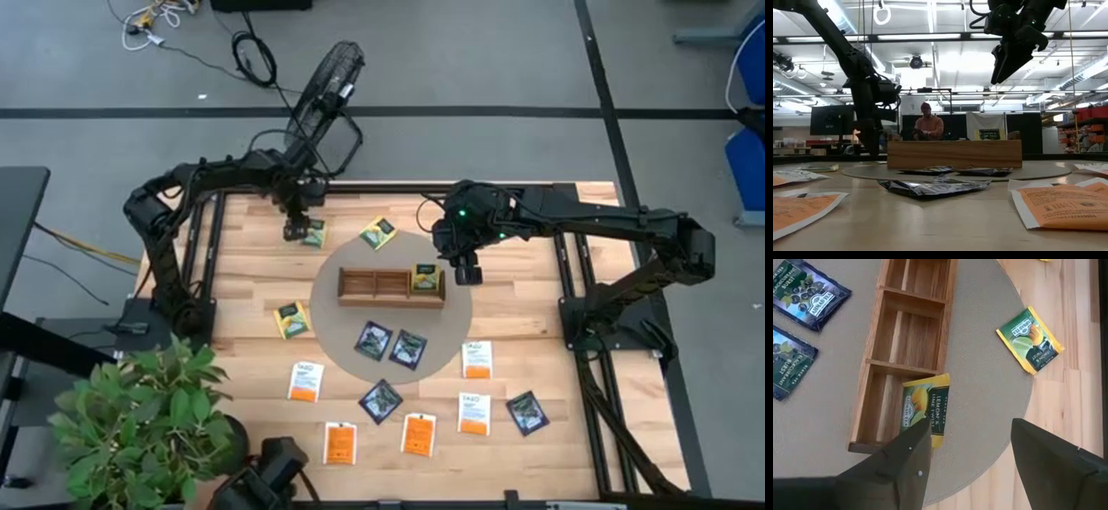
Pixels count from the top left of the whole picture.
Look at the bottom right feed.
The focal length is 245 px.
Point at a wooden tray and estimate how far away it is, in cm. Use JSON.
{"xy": [904, 348], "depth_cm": 28.1}
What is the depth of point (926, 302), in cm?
25.8
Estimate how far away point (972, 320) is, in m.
0.314
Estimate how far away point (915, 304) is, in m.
0.265
